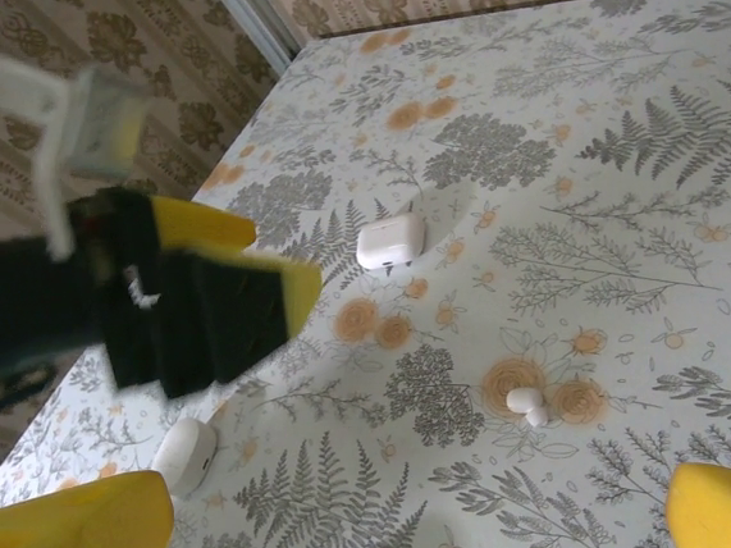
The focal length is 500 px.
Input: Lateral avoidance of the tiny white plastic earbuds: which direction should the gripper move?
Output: left
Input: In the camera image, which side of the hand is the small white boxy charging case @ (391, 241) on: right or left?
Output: left
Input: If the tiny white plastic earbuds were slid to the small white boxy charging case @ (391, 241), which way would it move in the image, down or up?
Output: up
